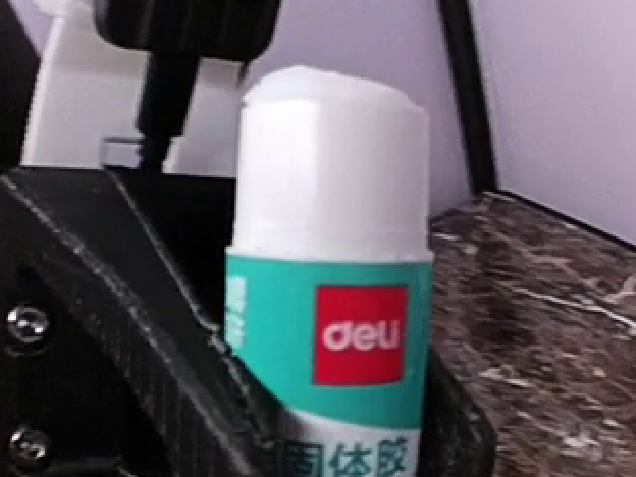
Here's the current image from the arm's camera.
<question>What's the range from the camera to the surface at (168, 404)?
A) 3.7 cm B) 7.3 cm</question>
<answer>B) 7.3 cm</answer>
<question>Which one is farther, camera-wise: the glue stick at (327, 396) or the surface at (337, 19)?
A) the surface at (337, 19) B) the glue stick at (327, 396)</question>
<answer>A) the surface at (337, 19)</answer>
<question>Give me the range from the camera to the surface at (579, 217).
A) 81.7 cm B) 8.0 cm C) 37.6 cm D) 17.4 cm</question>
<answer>A) 81.7 cm</answer>
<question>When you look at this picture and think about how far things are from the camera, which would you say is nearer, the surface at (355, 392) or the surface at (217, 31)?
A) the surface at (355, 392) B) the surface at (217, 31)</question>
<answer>A) the surface at (355, 392)</answer>
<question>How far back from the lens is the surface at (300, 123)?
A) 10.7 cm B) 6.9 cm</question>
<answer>B) 6.9 cm</answer>
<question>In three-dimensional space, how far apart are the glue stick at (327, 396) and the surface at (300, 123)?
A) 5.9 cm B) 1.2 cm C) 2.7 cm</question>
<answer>C) 2.7 cm</answer>
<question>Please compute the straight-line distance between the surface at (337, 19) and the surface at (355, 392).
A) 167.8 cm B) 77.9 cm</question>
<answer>B) 77.9 cm</answer>
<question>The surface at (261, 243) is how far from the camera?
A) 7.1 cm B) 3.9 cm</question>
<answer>A) 7.1 cm</answer>
